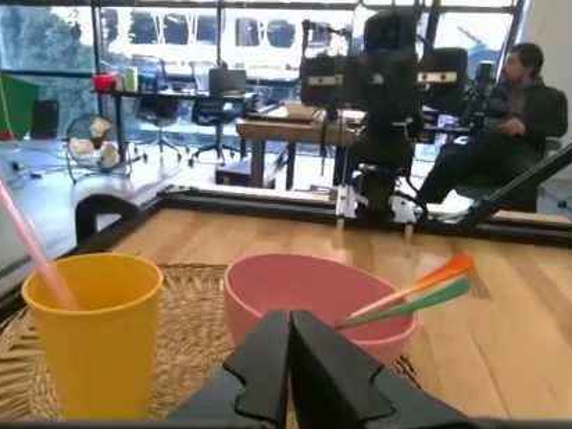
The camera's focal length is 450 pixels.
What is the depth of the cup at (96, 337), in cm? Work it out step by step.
Real size ≈ 6.8 cm
Edge pixels: (38, 337), (154, 337)
Size in pixels = 154 - 38 = 116 px
Depth = focal length * real size / size in pixels = 450 * 6.8 / 116 = 26.4 cm
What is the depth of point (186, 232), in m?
0.699
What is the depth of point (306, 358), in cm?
8.3
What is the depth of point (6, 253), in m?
2.694
